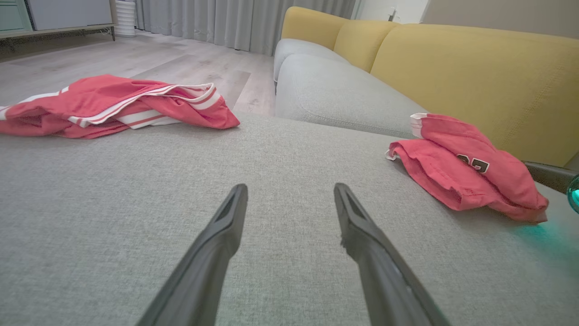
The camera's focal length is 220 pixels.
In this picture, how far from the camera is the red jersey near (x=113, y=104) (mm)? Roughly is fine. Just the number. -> 254
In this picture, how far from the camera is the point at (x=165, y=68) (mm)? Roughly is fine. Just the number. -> 1787
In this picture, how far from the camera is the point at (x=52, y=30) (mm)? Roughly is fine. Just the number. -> 1536
